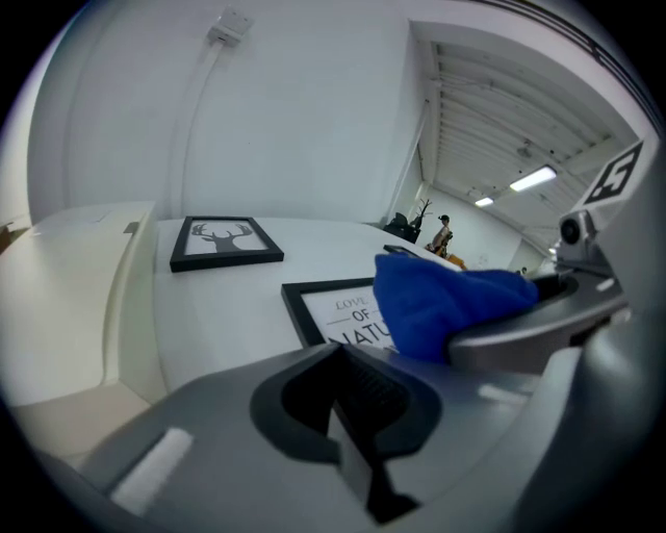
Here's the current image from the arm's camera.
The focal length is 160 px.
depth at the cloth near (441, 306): 7 cm
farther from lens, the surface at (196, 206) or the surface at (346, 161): the surface at (346, 161)
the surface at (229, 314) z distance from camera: 13 cm
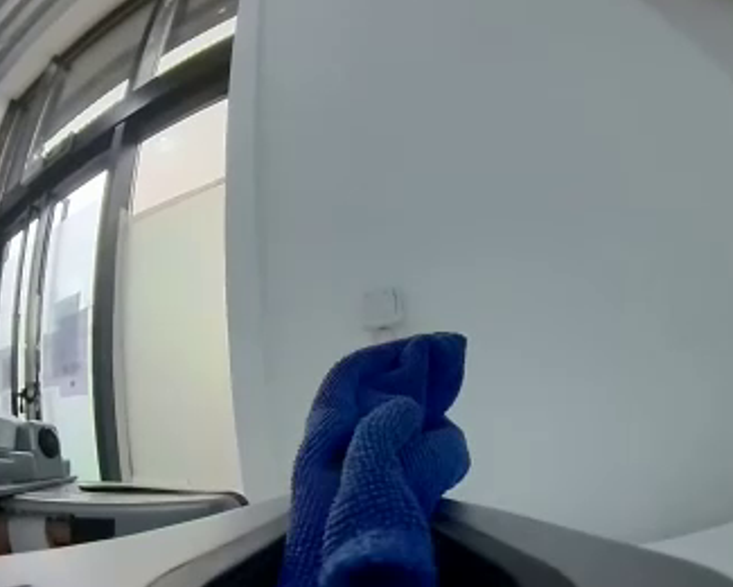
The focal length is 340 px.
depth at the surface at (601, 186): 64 cm
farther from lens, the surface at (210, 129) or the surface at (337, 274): the surface at (210, 129)
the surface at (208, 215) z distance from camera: 134 cm
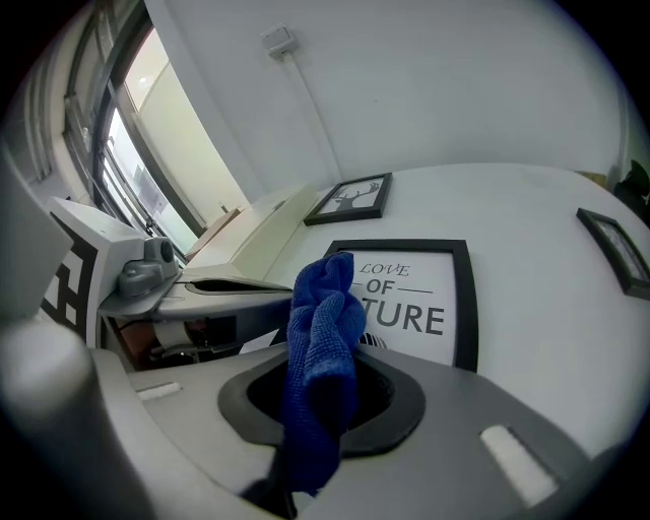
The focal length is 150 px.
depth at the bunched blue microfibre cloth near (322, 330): 7 cm
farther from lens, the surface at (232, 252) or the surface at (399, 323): the surface at (232, 252)
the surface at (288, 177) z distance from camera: 50 cm
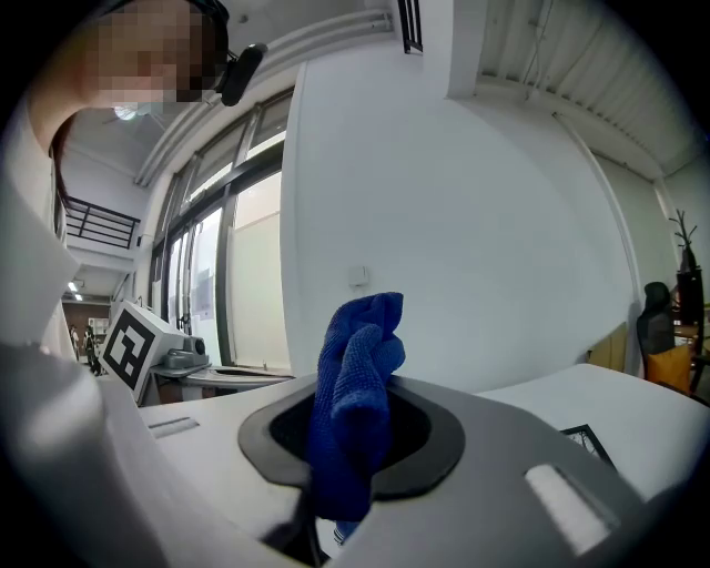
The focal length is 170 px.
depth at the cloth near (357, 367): 7 cm
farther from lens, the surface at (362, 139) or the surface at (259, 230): the surface at (259, 230)
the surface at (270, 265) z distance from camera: 123 cm
